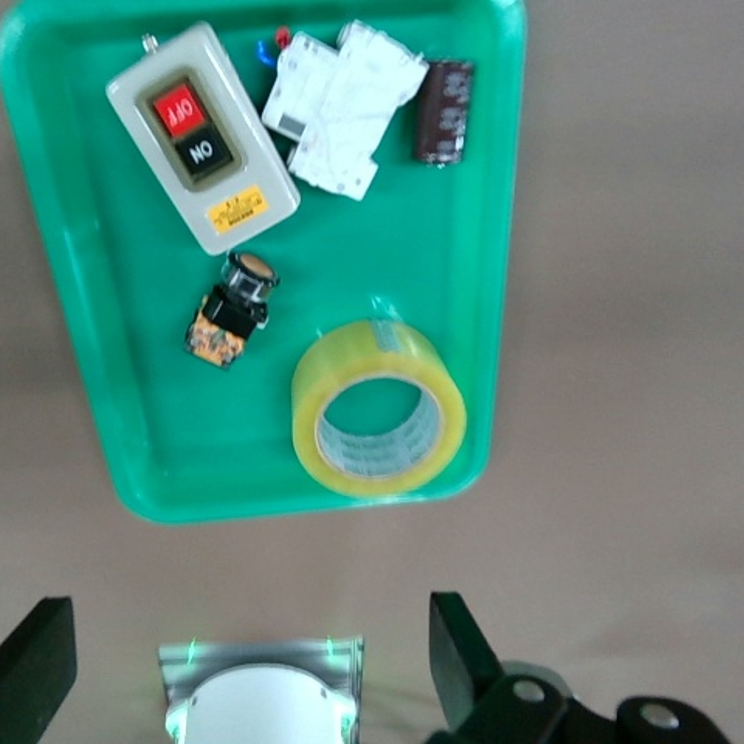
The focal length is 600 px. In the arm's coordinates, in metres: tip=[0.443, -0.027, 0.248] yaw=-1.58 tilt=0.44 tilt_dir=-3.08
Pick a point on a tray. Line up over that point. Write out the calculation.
Tray: pixel (197, 434)
Spot straight below the gripper: (261, 295)
Error right in the picture: about -0.052 m
Error up in the picture: about -0.118 m
Picture right, in the arm's axes = (cos(yaw), sin(yaw)) = (cos(-1.58), sin(-1.58)) = (-0.009, -1.000)
Picture up, in the arm's axes = (-sin(yaw), cos(yaw)) = (1.000, -0.009)
Move = error right * picture right + error up * picture up = -0.052 * (-0.009, -1.000) + (-0.118) * (1.000, -0.009) = (-0.118, 0.053) m
Target = tip + move = (0.443, -0.027) + (-0.118, 0.053) = (0.325, 0.026) m
Distance to move = sqrt((-0.118)^2 + 0.053^2) = 0.129 m
Lined up already (within 0.02 m)? 0.129 >= 0.02, so no
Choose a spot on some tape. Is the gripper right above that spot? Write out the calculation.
Tape: pixel (389, 464)
Spot straight below the gripper: (261, 295)
Error right in the picture: about 0.083 m
Error up in the picture: about -0.123 m
Picture right, in the arm's axes = (cos(yaw), sin(yaw)) = (cos(-1.58), sin(-1.58)) = (-0.009, -1.000)
Picture up, in the arm's axes = (-sin(yaw), cos(yaw)) = (1.000, -0.009)
Move = error right * picture right + error up * picture up = 0.083 * (-0.009, -1.000) + (-0.123) * (1.000, -0.009) = (-0.124, -0.082) m
Target = tip + move = (0.443, -0.027) + (-0.124, -0.082) = (0.319, -0.109) m
Distance to move = sqrt((-0.124)^2 + (-0.082)^2) = 0.149 m
Lined up (within 0.02 m)? 0.149 >= 0.02, so no
